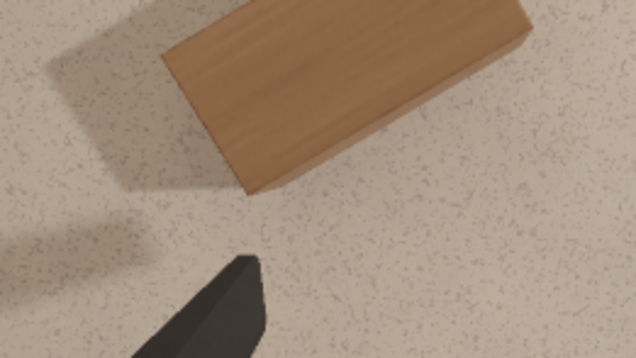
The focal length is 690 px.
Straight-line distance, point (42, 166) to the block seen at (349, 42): 10.8 cm.
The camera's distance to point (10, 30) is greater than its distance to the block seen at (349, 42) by 5.6 cm.
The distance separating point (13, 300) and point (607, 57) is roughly 19.4 cm.
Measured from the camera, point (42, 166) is 23.0 cm away.
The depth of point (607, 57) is 19.5 cm.
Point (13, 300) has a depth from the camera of 23.4 cm.
